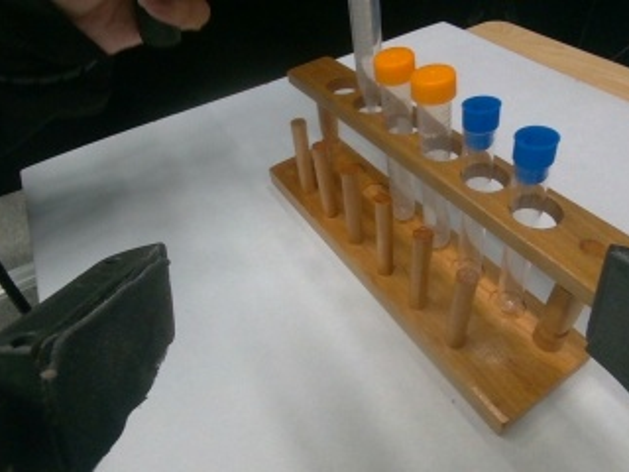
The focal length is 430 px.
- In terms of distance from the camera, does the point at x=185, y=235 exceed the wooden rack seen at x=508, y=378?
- yes
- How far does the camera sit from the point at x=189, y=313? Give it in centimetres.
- 27.3 centimetres
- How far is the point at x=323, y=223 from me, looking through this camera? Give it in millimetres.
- 291 millimetres
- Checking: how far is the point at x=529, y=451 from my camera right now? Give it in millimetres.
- 193 millimetres
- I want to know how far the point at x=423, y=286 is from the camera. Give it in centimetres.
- 22.1 centimetres
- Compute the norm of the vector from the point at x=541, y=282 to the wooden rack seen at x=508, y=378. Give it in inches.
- 3.2 inches
